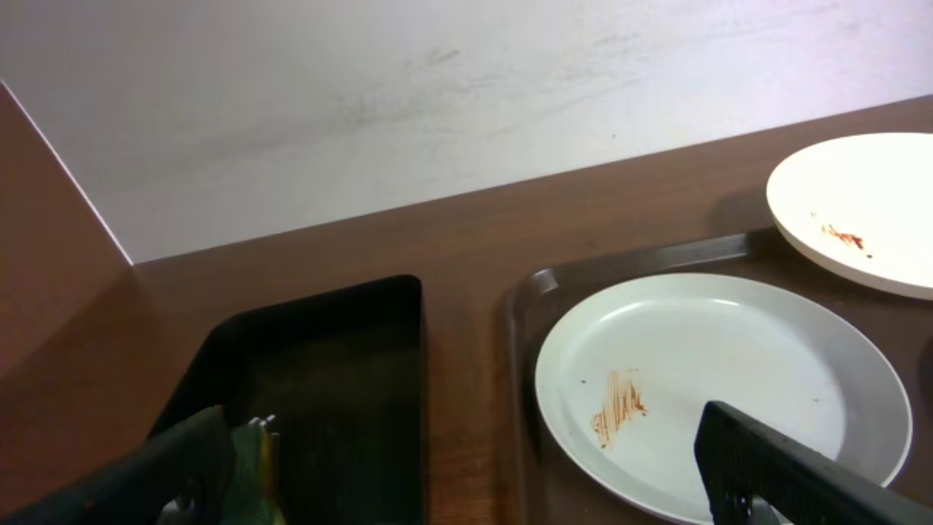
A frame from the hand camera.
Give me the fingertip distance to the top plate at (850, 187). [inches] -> 17.6
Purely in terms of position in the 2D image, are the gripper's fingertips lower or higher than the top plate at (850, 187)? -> lower
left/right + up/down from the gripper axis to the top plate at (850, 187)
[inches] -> right by 12.6, then down by 1.7
